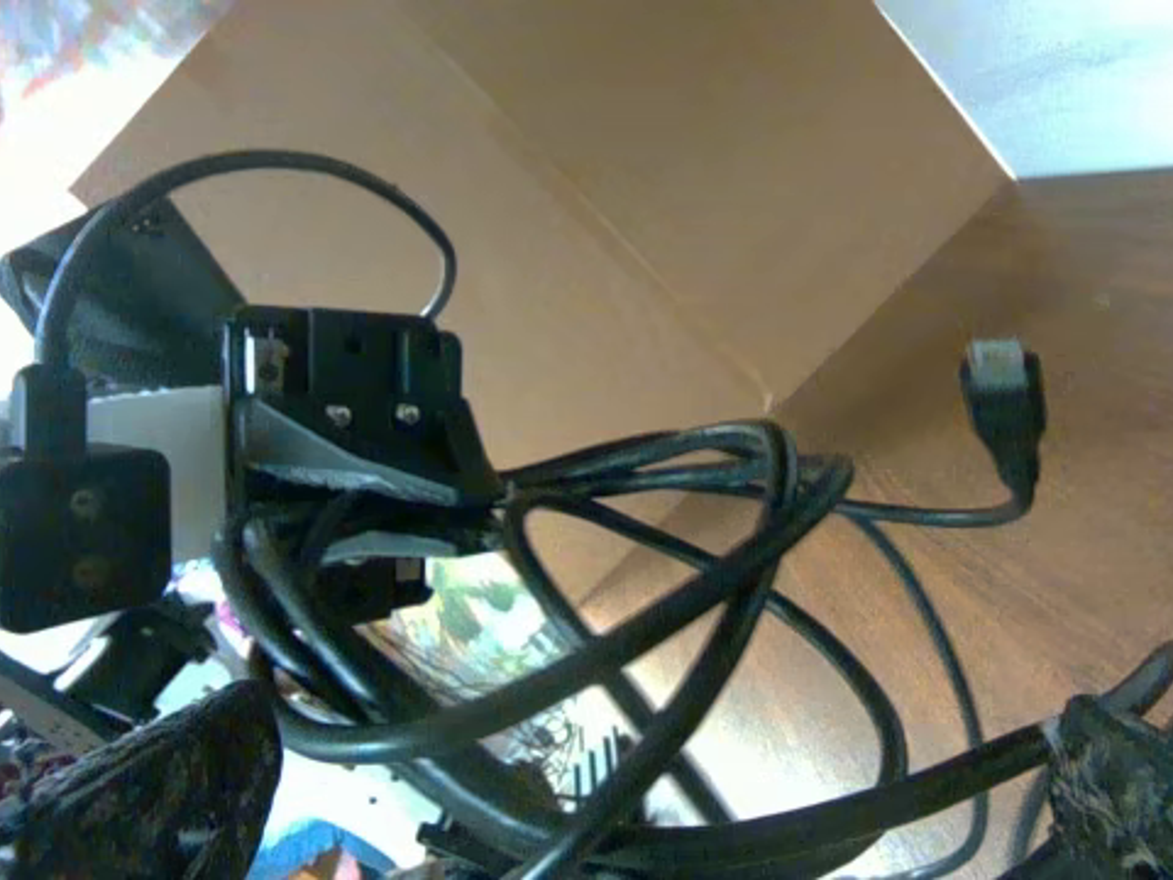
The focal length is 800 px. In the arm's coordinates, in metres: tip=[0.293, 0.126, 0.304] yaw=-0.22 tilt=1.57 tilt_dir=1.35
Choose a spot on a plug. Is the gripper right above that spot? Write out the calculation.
Plug: at (52, 499)
Spot straight below the gripper: below the picture
Gap right in the picture ≈ -0.124 m
Gap up in the picture ≈ 0.094 m
Picture right, in the arm's axes = (cos(yaw), sin(yaw)) = (cos(-0.22), sin(-0.22)) = (0.976, -0.218)
Picture up, in the arm's axes = (-sin(yaw), cos(yaw)) = (0.218, 0.976)
Move = gap right × picture right + gap up × picture up = -0.124 × (0.976, -0.218) + 0.094 × (0.218, 0.976) = (-0.101, 0.119) m
Goal = tip + move = (0.293, 0.126) + (-0.101, 0.119) = (0.192, 0.245) m
Distance to move = √((-0.101)² + 0.119²) = 0.156 m
Lined up (within 0.02 m)? 0.156 ≥ 0.02, so no
